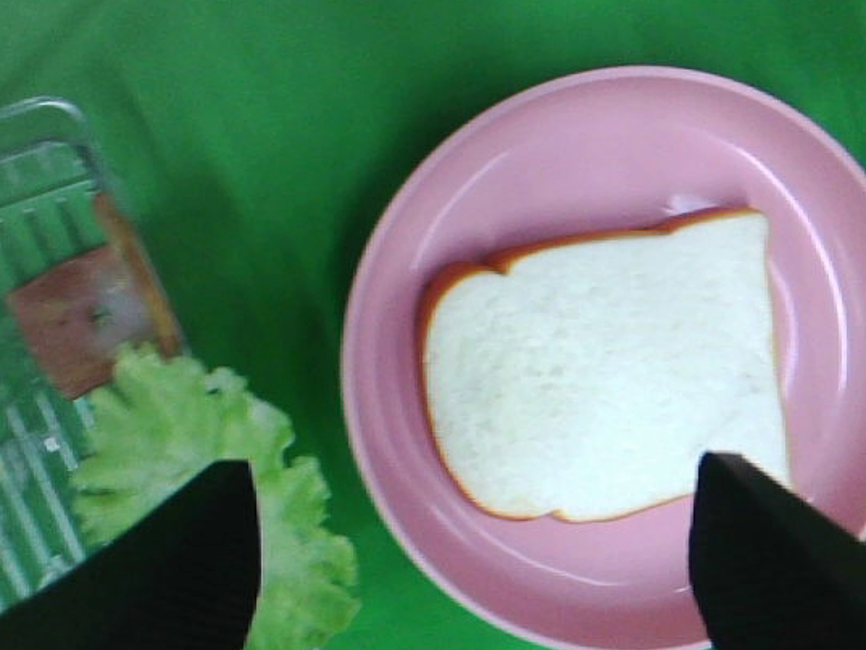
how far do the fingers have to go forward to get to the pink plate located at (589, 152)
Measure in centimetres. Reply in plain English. Close to 18.4 centimeters.
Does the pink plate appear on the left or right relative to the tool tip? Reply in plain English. It's right for the pink plate.
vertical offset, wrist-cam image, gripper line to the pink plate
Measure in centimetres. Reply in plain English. 2.2 centimeters up in the wrist view.
